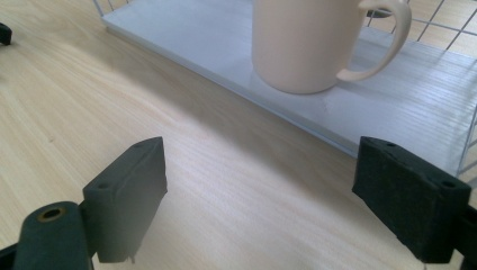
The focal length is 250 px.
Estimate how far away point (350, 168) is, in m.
0.18
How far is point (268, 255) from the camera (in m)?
0.15
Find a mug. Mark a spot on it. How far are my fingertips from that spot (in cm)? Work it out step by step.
Where the fingertips would meet: pixel (257, 149), depth ~ 11.2 cm
Mug: pixel (306, 43), depth ~ 16.3 cm
Forward = object depth - fingertip depth = 16.3 - 11.2 = 5.1 cm
Right of the fingertips ~ 3.7 cm
Down from the fingertips ~ -6.8 cm
Total distance = sqrt(forward**2 + right**2 + down**2) = sqrt(5.1**2 + 3.7**2 + (-6.8)**2) = 9.3 cm
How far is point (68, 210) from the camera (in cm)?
6.1
